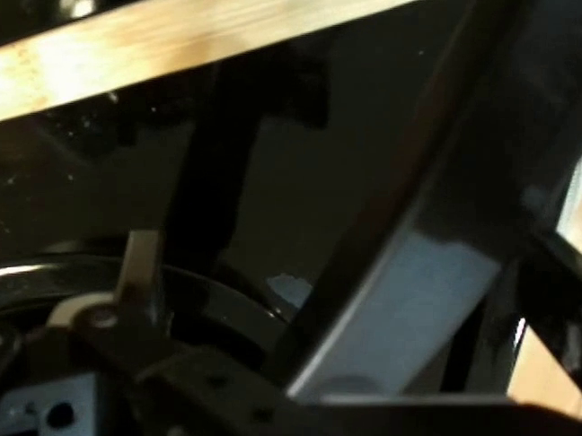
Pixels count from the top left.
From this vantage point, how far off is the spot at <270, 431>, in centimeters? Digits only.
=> 8
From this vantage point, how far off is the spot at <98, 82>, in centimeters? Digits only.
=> 19
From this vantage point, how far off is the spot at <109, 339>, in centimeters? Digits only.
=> 11
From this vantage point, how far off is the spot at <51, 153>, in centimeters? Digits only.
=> 21
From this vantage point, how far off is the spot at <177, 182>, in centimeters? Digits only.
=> 22
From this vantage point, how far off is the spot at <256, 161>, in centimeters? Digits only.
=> 23
